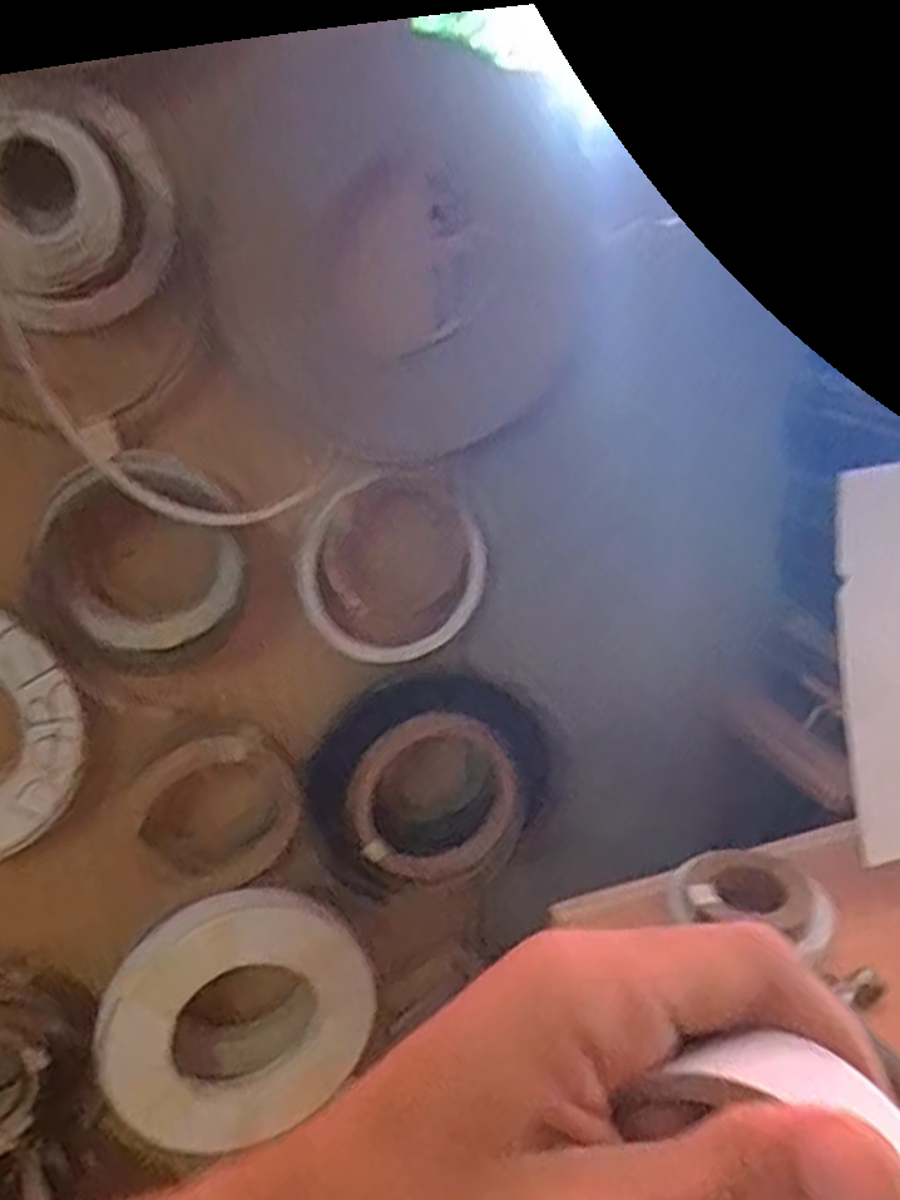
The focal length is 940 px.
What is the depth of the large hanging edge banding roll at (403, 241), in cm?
89.6
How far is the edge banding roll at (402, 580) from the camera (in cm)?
95.9
